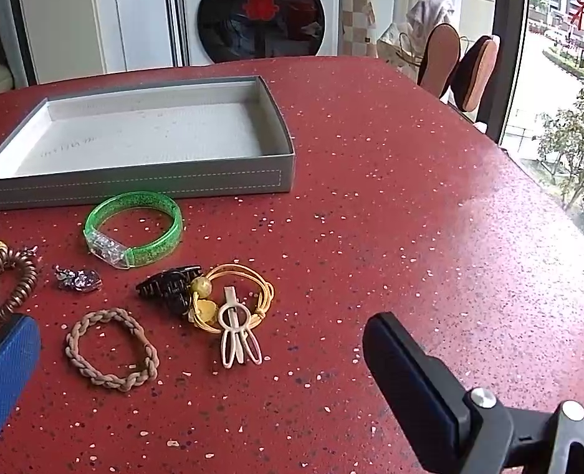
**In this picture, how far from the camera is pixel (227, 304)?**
~0.218 m

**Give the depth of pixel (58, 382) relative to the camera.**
~0.173 m

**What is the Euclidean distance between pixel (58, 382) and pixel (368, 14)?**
~1.628 m

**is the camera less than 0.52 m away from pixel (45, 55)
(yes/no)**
no

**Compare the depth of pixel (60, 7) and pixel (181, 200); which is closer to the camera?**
pixel (181, 200)

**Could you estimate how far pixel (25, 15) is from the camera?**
~0.850 m

